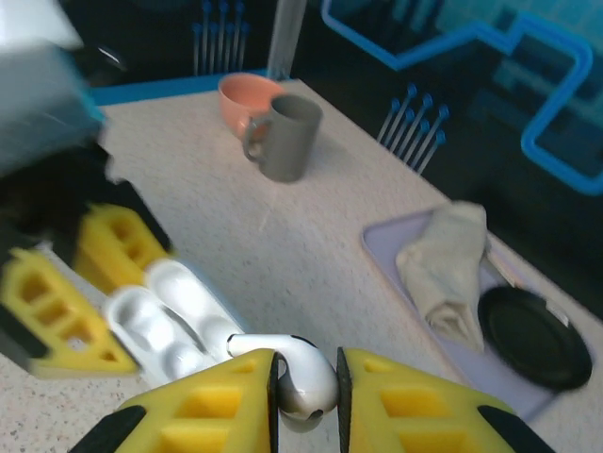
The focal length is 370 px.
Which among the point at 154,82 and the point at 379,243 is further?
the point at 154,82

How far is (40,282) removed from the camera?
0.135 m

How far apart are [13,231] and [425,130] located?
66.1cm

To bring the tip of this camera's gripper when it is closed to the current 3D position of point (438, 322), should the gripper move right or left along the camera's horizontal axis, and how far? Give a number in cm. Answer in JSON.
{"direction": "right", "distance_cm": 16.3}

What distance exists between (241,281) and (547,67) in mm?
507

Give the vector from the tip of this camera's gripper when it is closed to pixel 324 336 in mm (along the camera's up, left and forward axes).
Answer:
(-87, -23, 329)

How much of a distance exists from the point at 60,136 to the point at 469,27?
2.085 ft

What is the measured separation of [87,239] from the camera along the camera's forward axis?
15.6cm

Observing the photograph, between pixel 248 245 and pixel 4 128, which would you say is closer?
pixel 4 128

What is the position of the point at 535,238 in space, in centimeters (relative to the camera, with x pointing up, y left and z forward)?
(-1.3, -37.4, 58.8)

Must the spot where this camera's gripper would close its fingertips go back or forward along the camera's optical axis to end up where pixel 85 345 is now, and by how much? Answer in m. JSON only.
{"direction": "forward", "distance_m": 0.047}

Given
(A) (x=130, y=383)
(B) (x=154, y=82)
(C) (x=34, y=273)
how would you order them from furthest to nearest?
(B) (x=154, y=82)
(A) (x=130, y=383)
(C) (x=34, y=273)

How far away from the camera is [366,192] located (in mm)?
630

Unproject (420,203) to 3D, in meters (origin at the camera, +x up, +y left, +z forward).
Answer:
(0.047, -0.206, 0.646)

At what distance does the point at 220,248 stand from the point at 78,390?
0.212 m

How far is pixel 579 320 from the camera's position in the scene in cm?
54.3

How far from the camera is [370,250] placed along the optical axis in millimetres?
531

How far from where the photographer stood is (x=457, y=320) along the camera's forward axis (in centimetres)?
44.0

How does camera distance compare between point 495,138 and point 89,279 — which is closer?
point 89,279

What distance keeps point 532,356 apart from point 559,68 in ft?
1.261

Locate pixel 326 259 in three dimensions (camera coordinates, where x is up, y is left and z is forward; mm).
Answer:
(-39, -32, 503)

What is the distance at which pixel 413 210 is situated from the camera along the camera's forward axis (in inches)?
24.61

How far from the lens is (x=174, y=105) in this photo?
2.199ft

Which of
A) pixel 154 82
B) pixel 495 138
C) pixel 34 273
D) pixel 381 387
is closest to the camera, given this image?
pixel 381 387

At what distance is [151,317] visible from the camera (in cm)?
15.3

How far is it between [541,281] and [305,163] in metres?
0.419

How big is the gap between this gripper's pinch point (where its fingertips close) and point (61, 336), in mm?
97
